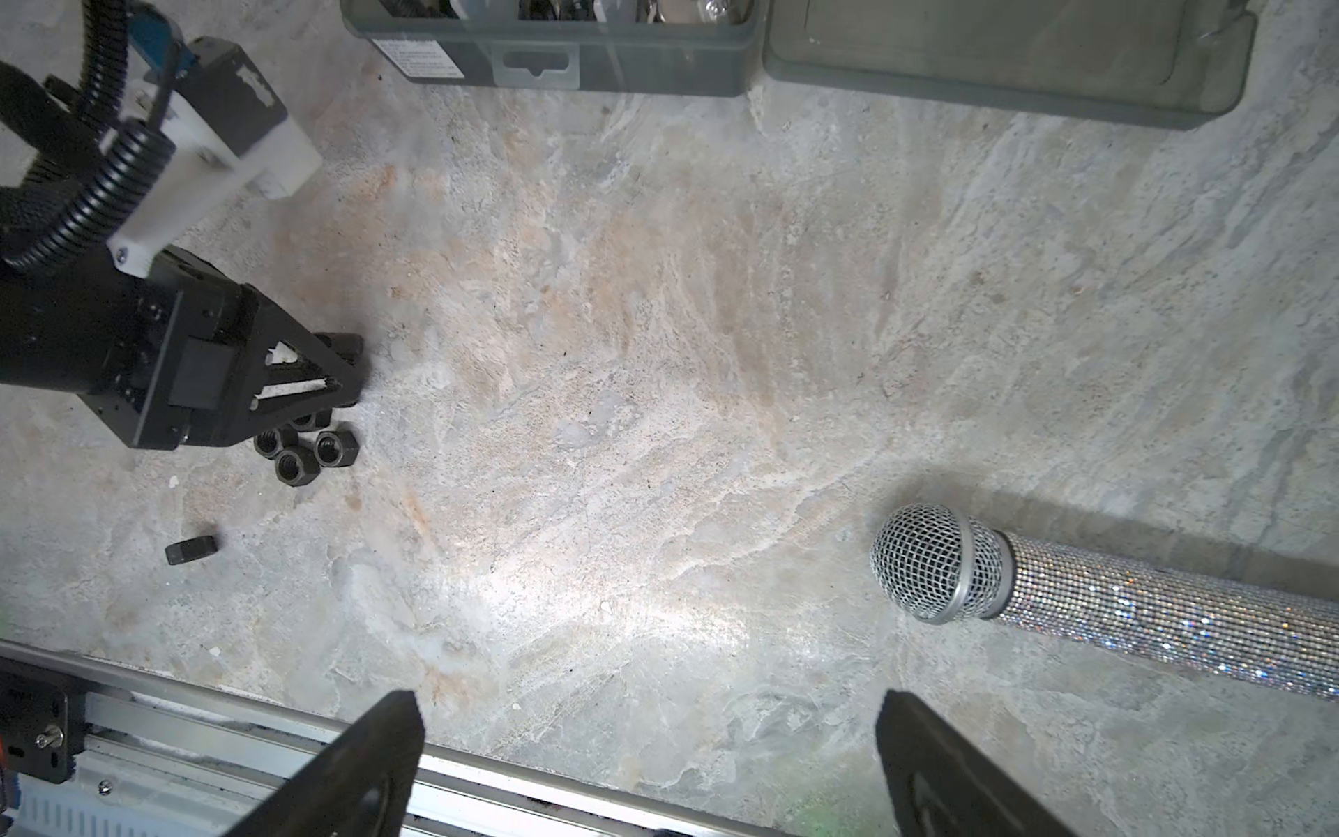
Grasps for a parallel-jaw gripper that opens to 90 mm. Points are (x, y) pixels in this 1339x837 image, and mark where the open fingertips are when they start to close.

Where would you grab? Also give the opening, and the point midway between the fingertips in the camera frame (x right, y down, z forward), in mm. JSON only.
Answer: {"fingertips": [[201, 518], [208, 574]], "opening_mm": 35, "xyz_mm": [-291, 59, 309]}

